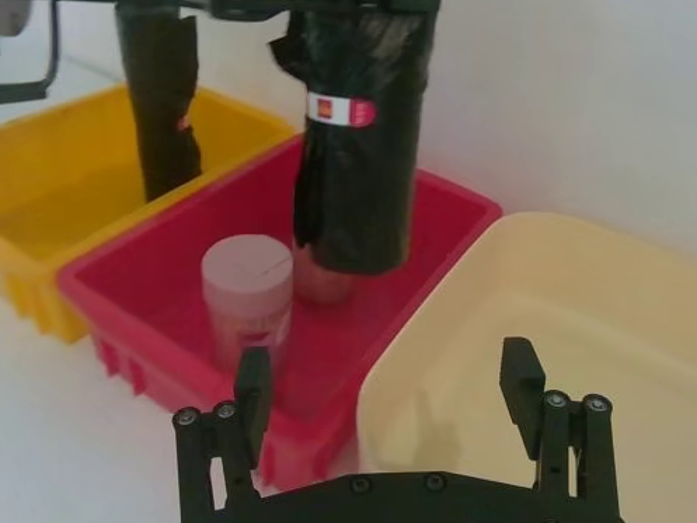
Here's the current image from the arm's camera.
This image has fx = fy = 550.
I need to know which is nearer the camera, the bag at pixel (361, 166) or the spot at (80, 520). the bag at pixel (361, 166)
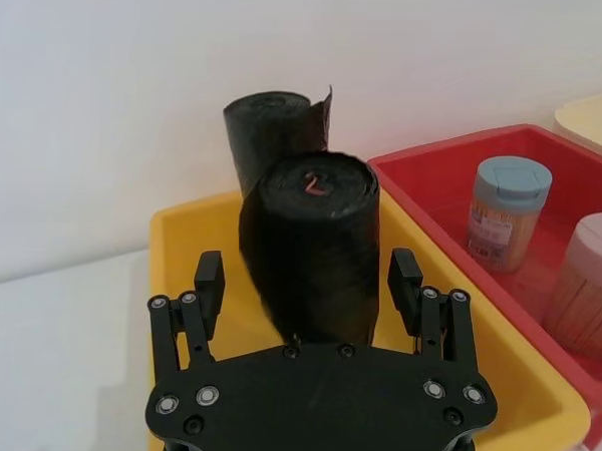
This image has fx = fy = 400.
I need to know which is nearer the camera, the spot at (128, 276) or the taller plain roll at pixel (273, 129). the taller plain roll at pixel (273, 129)
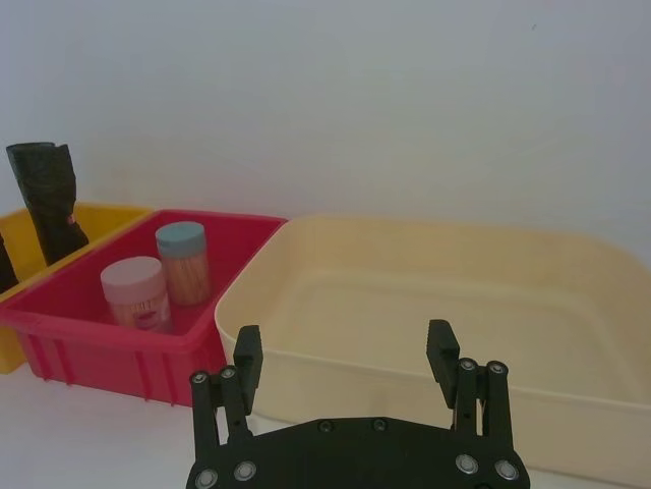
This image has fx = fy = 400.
I need to know which is nearer the camera, the spot at (557, 350) or the spot at (520, 171). the spot at (557, 350)
